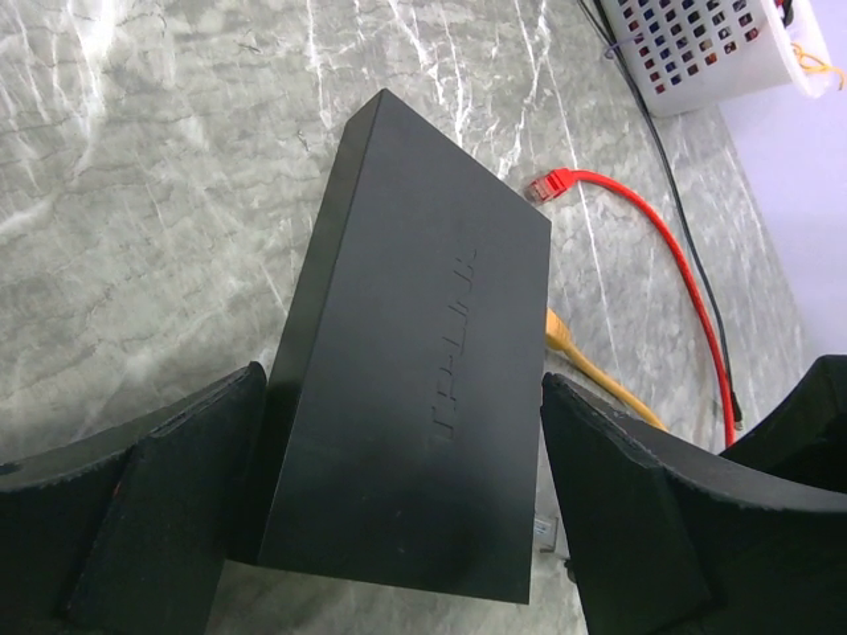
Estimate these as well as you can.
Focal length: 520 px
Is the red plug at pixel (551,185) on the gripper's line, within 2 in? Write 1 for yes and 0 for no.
0
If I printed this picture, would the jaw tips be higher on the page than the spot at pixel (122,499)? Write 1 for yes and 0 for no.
1
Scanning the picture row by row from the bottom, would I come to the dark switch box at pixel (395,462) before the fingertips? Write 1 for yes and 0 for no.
1
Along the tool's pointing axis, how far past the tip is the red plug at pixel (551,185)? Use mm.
152
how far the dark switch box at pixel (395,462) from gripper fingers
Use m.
0.023
